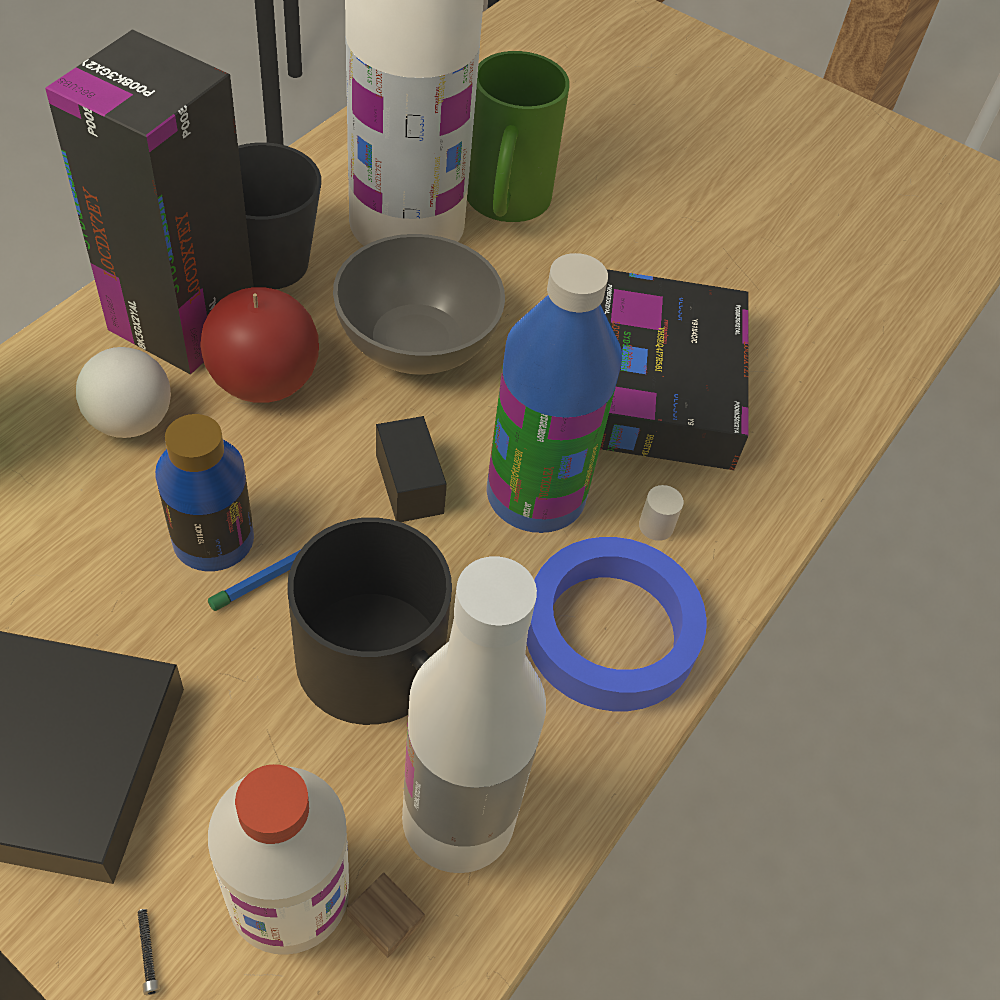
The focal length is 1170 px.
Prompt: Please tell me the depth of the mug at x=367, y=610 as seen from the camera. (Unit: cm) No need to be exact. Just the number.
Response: 68

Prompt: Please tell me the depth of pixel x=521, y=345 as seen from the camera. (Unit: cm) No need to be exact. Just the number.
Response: 63

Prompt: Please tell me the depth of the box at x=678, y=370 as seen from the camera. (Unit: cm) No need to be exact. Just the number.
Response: 77

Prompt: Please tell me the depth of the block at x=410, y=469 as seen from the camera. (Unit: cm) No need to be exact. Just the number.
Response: 71

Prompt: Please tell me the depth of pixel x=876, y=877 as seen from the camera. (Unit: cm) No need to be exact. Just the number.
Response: 144

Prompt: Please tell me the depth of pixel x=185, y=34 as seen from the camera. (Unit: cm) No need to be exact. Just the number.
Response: 233

